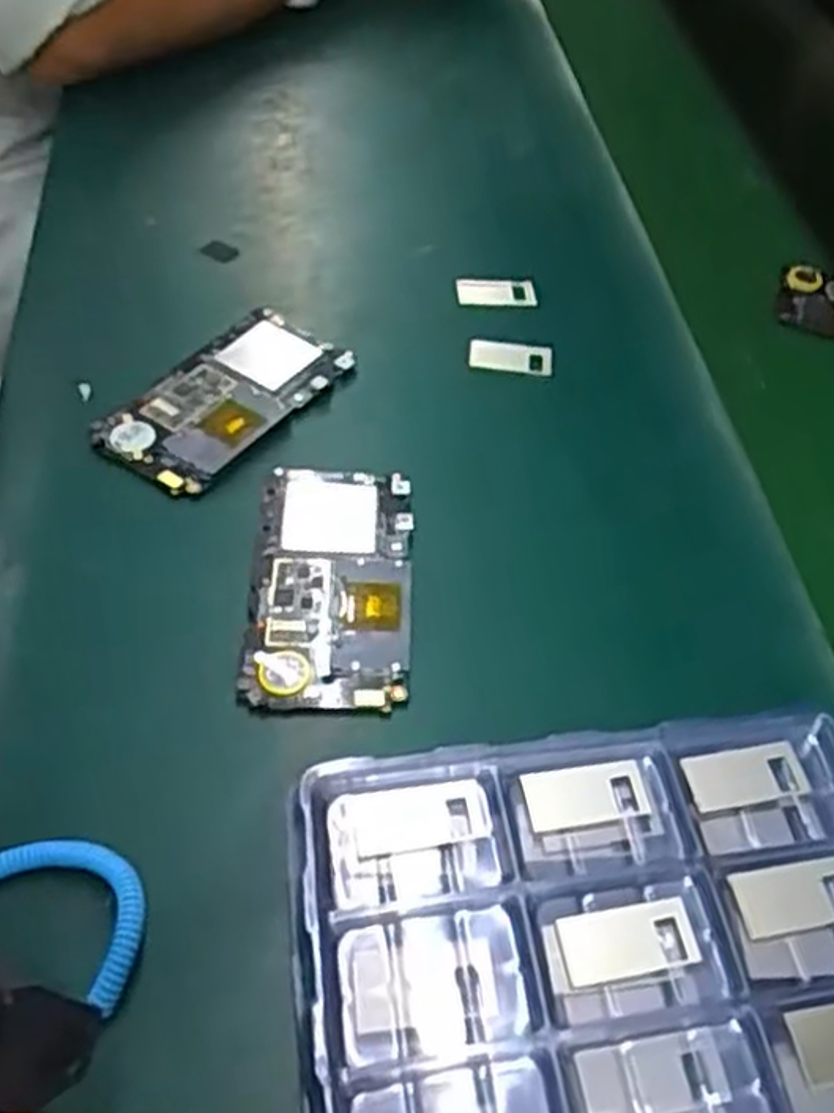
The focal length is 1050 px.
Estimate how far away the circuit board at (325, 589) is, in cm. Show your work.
Edge pixels: (325, 470), (325, 711)
Physical size ≈ 10.1 cm
Size in the image = 711 − 470 = 241 px
Depth = focal length × physical size ÷ size in the image = 1050 × 10.1 ÷ 241 = 44.0 cm
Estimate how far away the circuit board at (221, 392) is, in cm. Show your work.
Edge pixels: (92, 446), (354, 356)
Physical size ≈ 13.3 cm
Size in the image = √((354 − 92)² + (446 − 356)²) = 277 px
Depth = focal length × physical size ÷ size in the image = 1050 × 13.3 ÷ 277 = 50.4 cm
